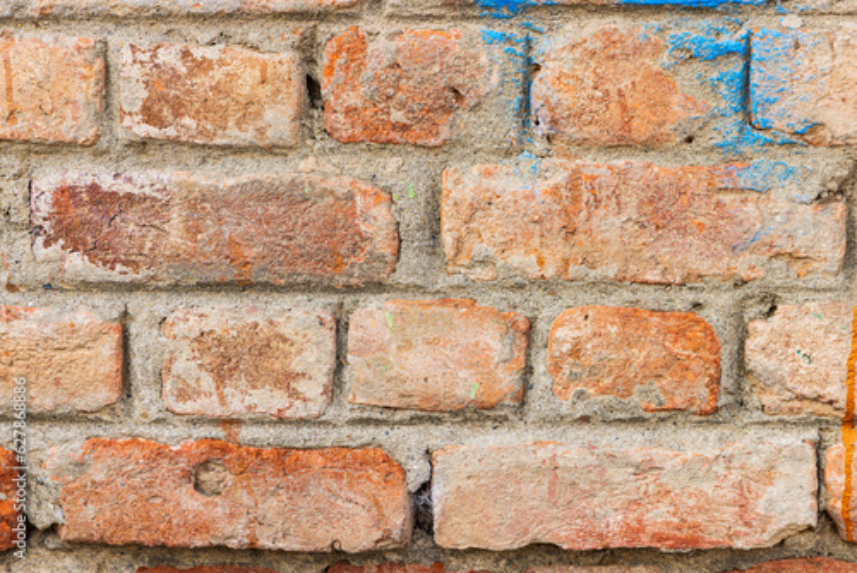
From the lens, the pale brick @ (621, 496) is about 62 cm away.
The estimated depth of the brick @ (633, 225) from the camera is 60 cm.
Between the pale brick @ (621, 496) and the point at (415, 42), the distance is 31 cm.
